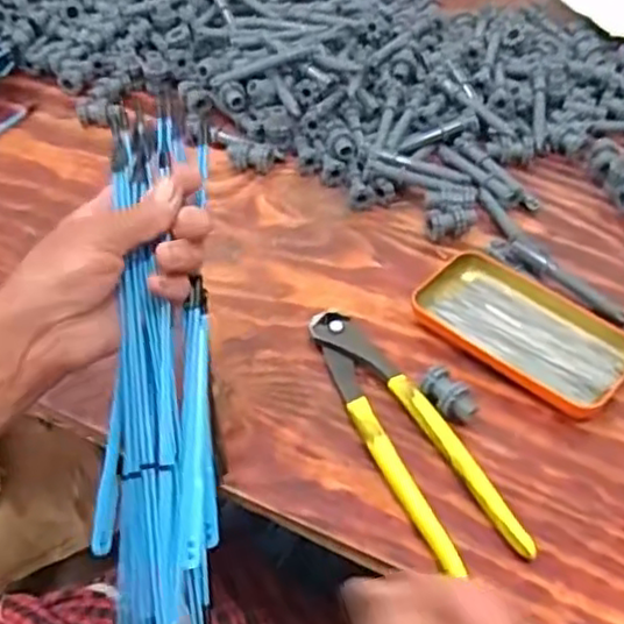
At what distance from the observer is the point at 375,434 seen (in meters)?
0.473

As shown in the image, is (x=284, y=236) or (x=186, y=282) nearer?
(x=186, y=282)

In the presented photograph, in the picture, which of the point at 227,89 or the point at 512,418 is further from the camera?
the point at 227,89

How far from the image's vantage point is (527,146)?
69.0cm

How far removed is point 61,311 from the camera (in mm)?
402

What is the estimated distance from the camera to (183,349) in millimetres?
457

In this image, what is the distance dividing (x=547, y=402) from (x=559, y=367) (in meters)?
0.031

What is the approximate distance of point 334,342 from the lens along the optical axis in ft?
1.748

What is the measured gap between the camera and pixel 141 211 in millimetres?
437

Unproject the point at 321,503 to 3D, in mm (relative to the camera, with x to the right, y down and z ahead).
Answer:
(6, 115, 458)

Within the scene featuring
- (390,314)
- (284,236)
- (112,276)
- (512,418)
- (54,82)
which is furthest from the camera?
(54,82)

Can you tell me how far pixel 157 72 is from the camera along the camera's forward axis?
77.5cm

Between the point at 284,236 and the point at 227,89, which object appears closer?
the point at 284,236

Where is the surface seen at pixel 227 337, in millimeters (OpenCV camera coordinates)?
(-60, 18, 547)

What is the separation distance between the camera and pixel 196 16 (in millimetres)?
820

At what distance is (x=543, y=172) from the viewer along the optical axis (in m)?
0.684

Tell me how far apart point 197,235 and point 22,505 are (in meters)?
0.513

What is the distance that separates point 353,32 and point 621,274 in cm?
36.3

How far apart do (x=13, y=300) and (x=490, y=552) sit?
0.293 metres

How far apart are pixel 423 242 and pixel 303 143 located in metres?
0.152

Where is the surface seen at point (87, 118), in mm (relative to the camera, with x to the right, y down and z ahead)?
(-214, -185, 740)

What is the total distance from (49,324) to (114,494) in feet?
0.408

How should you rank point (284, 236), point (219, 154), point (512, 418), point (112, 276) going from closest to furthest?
point (112, 276) < point (512, 418) < point (284, 236) < point (219, 154)
